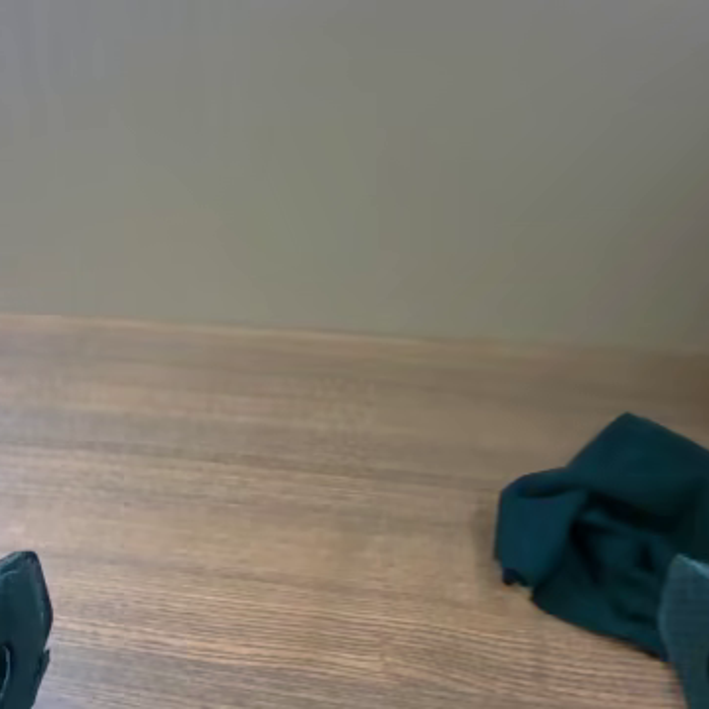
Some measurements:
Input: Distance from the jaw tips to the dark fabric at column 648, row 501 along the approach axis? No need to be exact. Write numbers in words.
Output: Twenty centimetres
